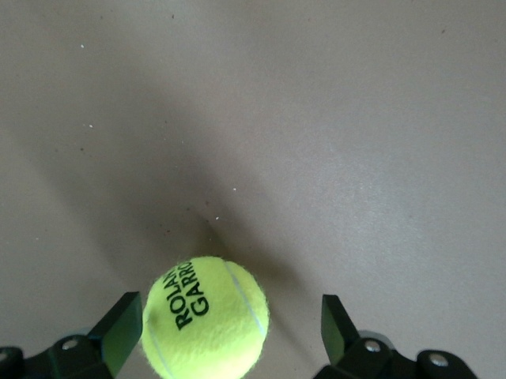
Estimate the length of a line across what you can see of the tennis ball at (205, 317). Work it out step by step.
Actual size ≈ 6.2 cm
Edge pixels: (143, 317), (268, 317)
Apparent size = 268 - 143 = 125 px
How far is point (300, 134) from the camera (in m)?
0.197
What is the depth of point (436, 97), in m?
0.194
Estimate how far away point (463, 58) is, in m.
0.194
